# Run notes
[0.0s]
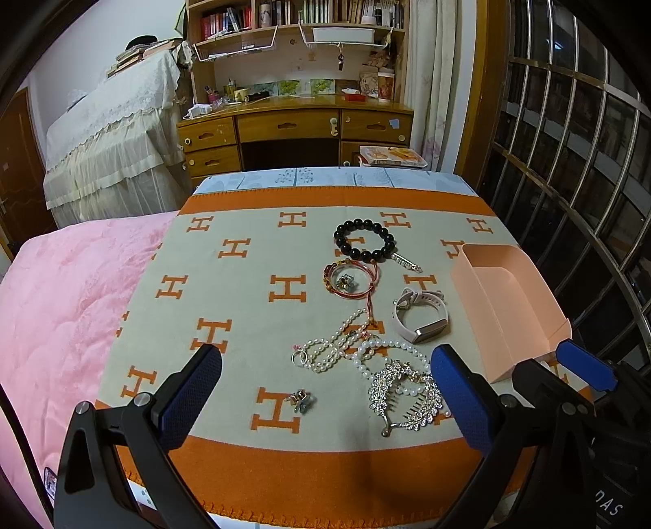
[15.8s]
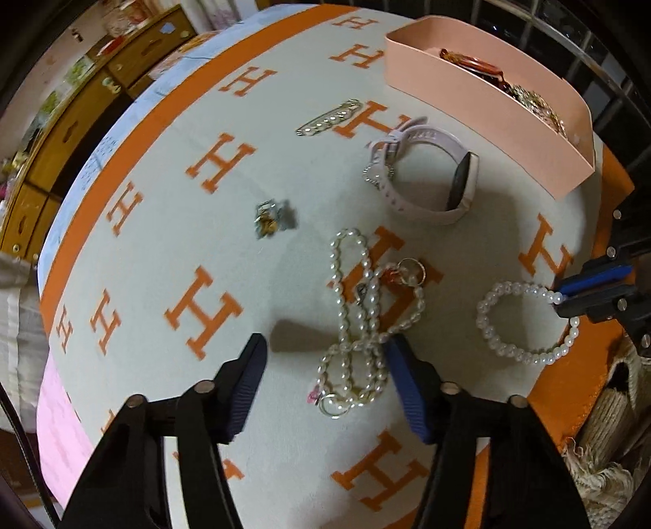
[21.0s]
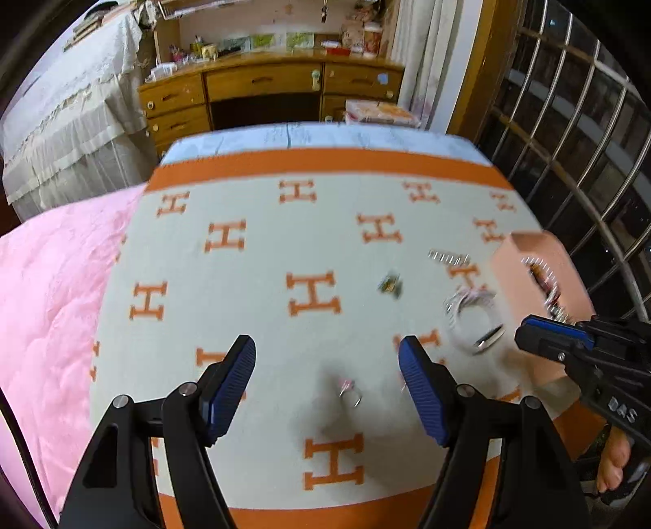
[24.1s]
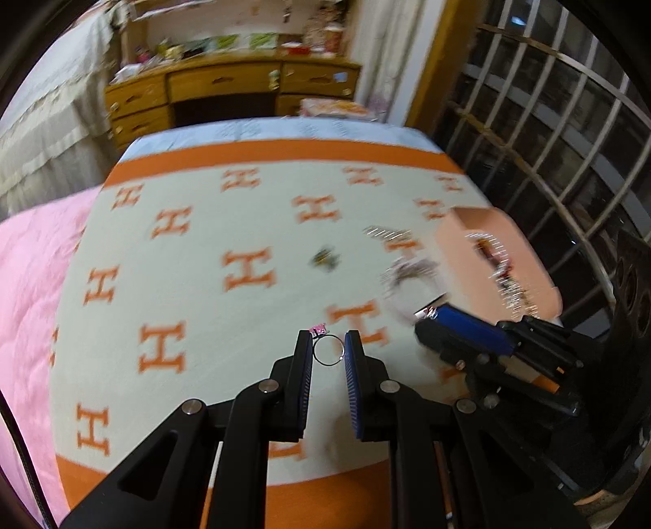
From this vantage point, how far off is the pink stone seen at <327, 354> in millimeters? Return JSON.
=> {"estimate_mm": 196}
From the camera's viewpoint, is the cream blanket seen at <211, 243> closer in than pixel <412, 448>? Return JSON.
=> {"estimate": false}
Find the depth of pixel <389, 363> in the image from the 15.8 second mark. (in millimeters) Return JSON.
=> {"estimate_mm": 111}
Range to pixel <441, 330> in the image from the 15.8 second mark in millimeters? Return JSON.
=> {"estimate_mm": 121}
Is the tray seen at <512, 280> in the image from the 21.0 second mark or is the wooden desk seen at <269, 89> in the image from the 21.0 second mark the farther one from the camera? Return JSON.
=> {"estimate": "wooden desk"}
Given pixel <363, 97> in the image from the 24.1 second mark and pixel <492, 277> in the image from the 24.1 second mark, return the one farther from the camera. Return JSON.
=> {"estimate": "pixel <363, 97> in the image from the 24.1 second mark"}
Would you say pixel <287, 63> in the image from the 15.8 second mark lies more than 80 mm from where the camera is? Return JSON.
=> {"estimate": true}
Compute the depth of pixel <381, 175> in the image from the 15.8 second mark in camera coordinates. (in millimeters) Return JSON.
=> {"estimate_mm": 122}
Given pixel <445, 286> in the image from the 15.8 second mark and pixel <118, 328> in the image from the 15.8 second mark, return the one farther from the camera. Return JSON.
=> {"estimate": "pixel <118, 328> in the image from the 15.8 second mark"}
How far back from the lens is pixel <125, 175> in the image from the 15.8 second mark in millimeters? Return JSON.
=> {"estimate_mm": 186}
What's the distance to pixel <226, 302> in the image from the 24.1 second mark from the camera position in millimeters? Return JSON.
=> {"estimate_mm": 207}
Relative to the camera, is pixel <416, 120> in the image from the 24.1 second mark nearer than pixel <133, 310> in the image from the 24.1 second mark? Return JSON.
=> {"estimate": false}
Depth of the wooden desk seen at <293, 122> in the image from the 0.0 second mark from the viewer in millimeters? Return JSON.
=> {"estimate_mm": 1000}
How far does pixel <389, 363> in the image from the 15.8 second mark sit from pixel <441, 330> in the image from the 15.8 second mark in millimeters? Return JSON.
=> {"estimate_mm": 35}
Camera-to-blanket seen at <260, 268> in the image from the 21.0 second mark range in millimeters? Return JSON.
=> {"estimate_mm": 241}
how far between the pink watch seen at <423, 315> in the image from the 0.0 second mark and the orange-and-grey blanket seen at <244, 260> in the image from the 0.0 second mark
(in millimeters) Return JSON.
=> {"estimate_mm": 251}
